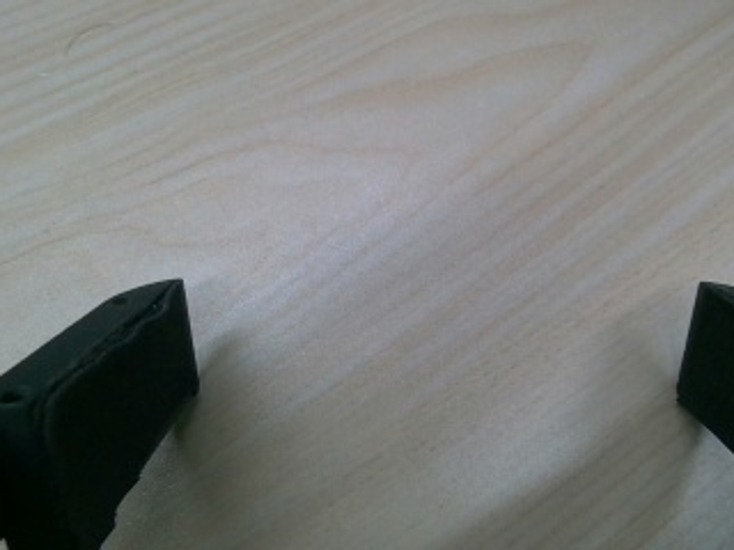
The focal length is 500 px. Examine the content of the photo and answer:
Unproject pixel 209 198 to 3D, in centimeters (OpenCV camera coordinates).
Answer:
(-3.5, -1.7, 11.4)

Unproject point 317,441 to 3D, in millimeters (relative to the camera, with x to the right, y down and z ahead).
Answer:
(-9, 31, 93)

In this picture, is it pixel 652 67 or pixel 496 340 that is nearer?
pixel 496 340

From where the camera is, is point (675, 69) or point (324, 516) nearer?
point (324, 516)

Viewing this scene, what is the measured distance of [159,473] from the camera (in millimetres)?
92

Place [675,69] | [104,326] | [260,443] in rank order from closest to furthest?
[104,326] → [260,443] → [675,69]

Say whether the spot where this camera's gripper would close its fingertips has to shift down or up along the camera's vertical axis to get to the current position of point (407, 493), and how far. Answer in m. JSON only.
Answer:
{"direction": "down", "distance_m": 0.032}

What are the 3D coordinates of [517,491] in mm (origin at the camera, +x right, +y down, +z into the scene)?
(27, 39, 87)

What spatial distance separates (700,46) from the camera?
4.89 inches

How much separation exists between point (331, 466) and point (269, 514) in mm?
13

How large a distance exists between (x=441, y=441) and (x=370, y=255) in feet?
0.132

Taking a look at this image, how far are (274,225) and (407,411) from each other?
0.161 ft

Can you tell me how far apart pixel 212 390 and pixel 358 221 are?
0.151 ft

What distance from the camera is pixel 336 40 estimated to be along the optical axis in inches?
5.14

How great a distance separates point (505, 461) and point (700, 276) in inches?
2.26

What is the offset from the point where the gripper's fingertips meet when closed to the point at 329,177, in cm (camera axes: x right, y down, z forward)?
(-2.4, -3.0, 0.2)

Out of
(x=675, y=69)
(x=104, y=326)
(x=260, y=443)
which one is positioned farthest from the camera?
(x=675, y=69)

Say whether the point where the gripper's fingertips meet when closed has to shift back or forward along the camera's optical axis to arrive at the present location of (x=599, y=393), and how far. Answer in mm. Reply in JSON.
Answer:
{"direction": "back", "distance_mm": 20}

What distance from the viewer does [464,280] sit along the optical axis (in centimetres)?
10.3

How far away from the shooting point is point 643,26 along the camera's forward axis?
0.419ft

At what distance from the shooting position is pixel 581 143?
0.115m

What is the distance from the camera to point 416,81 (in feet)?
0.407

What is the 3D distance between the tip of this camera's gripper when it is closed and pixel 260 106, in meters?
0.065

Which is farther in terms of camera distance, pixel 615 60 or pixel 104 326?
pixel 615 60

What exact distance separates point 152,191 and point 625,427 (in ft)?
0.364

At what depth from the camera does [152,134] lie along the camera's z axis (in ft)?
0.400

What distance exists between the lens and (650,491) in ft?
0.282
